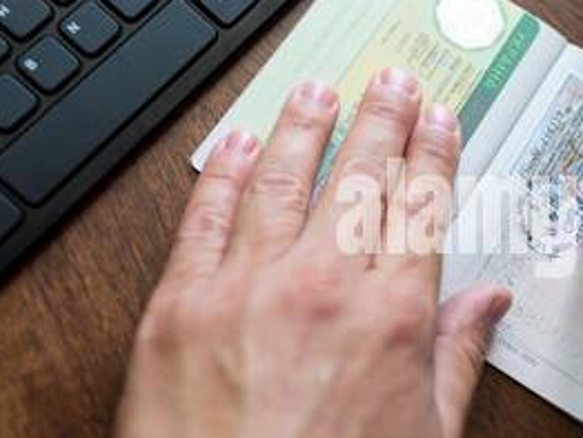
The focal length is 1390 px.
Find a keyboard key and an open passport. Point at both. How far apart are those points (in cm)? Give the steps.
Keyboard key: pixel (103, 103), depth ≈ 48.3 cm
Open passport: pixel (504, 145), depth ≈ 52.5 cm
Offset across the image ≈ 14.1 cm
Depth offset = 52.5 - 48.3 = 4.2 cm
Straight-line distance = sqrt(offset across the image^2 + depth offset^2) = sqrt(14.1^2 + 4.2^2) = 14.7 cm
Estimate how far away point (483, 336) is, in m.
0.493
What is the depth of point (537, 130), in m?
0.529
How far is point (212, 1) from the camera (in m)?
0.499
